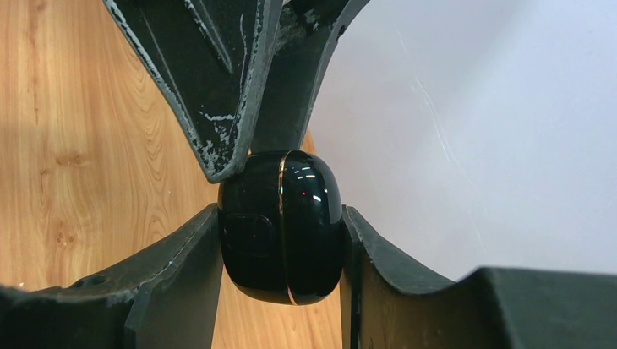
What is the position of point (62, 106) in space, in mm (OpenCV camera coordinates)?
(-292, -80, 412)

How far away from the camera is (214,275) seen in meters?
0.12

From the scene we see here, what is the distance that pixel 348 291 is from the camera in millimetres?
105

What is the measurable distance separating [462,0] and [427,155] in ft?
0.74

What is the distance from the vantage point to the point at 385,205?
597 millimetres

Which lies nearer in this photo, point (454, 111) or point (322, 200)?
point (322, 200)

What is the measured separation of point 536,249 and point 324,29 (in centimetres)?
42.4

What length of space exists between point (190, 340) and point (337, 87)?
2.041 ft

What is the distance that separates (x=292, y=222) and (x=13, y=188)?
37.7cm

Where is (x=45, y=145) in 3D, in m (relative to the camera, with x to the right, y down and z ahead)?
(-0.292, -0.032, 0.385)

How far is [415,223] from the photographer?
1.838 feet

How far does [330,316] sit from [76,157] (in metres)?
0.42

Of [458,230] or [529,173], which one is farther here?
[458,230]

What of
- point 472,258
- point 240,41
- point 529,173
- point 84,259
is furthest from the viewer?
point 472,258

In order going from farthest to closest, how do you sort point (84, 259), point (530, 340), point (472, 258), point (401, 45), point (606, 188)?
1. point (401, 45)
2. point (472, 258)
3. point (606, 188)
4. point (84, 259)
5. point (530, 340)

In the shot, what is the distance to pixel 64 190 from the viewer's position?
0.38 metres

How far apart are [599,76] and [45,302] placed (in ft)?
1.75

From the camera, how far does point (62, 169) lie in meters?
0.39

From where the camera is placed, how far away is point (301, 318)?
1.762 ft

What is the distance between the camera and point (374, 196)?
611mm

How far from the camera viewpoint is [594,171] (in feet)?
1.37

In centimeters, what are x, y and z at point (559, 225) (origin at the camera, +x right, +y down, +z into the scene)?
(29.5, 5.9, 43.6)

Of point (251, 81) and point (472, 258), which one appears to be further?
point (472, 258)
